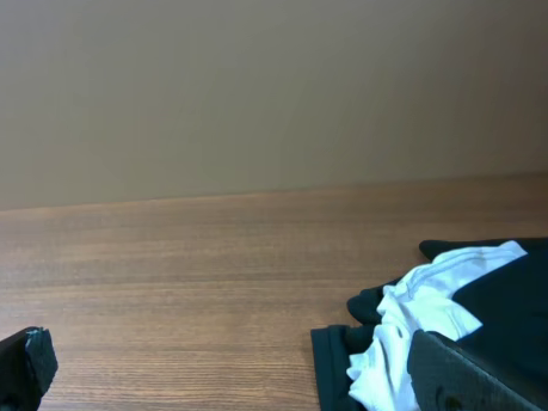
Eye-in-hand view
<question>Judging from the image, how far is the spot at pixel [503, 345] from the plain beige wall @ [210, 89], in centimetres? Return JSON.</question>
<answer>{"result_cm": 45.5}</answer>
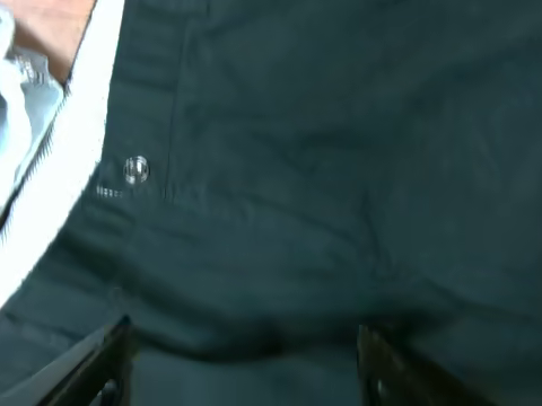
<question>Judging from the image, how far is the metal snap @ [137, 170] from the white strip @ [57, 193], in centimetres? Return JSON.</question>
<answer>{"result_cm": 4.9}</answer>
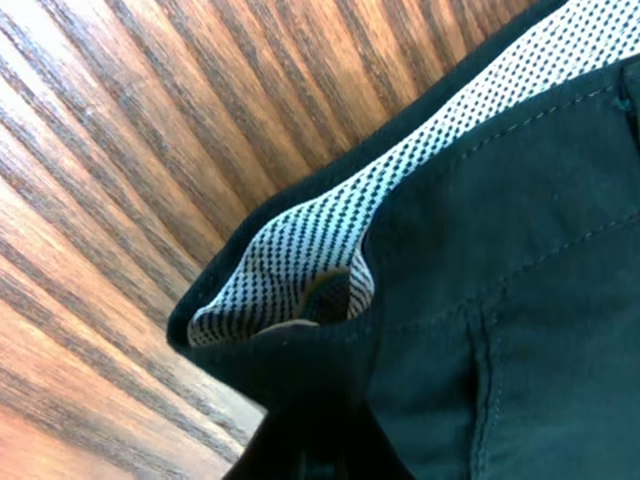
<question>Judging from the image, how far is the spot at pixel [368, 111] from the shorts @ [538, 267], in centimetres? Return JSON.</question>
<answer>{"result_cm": 6.1}</answer>
